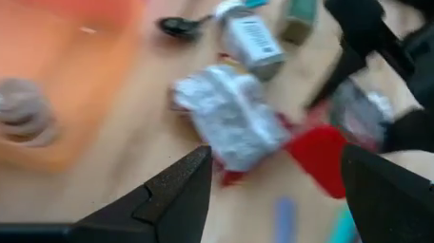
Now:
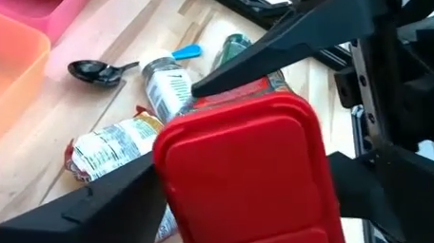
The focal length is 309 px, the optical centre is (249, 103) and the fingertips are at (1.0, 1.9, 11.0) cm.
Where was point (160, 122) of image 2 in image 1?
[242, 65]
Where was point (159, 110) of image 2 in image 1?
[239, 55]
